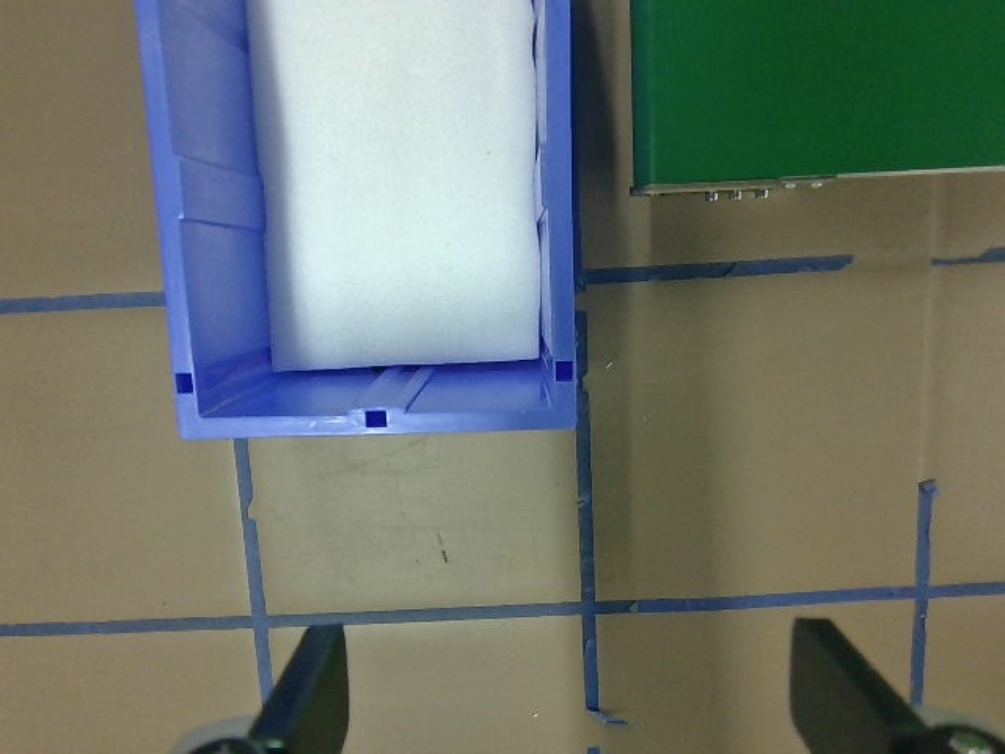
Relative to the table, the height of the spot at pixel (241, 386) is 9 cm.
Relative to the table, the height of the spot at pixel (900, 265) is 0 cm.
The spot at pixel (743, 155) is 7 cm above the table.
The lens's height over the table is 49 cm.
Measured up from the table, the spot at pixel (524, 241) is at 3 cm.
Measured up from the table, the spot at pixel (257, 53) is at 3 cm.
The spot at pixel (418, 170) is 3 cm above the table.
